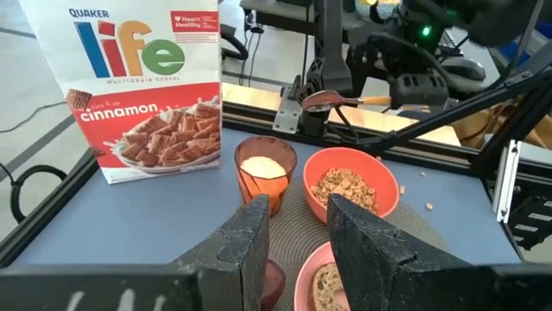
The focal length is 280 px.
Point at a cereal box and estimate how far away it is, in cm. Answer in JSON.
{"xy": [131, 50], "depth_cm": 32.7}
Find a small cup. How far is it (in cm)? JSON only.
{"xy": [260, 146], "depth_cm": 43.3}
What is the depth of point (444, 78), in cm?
32.5
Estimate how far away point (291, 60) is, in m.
2.577
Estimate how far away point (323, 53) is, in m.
0.495
